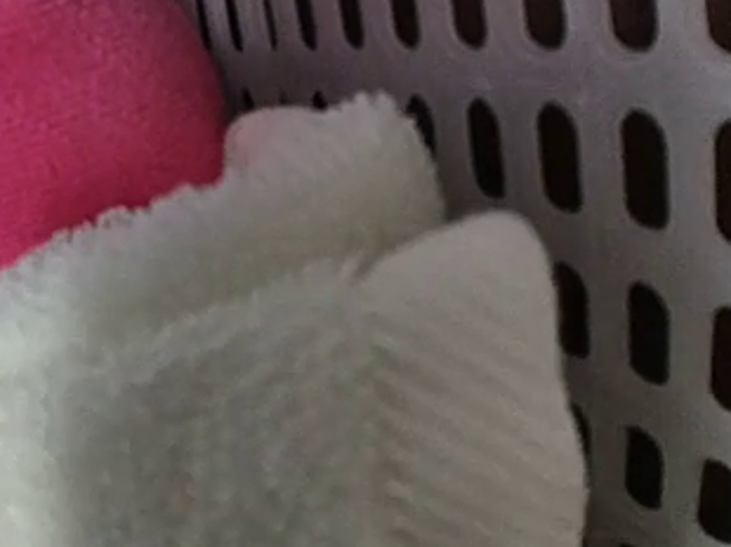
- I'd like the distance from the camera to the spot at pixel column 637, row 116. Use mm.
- Approx. 63 mm.
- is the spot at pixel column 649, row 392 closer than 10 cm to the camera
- Yes.
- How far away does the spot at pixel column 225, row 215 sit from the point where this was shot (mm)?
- Approx. 65 mm.
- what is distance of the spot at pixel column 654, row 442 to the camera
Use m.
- Approx. 0.073 m.
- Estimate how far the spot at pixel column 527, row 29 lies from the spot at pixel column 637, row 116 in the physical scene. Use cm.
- Approx. 1.4 cm.
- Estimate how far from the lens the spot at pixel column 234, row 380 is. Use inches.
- Approx. 2.3 in.
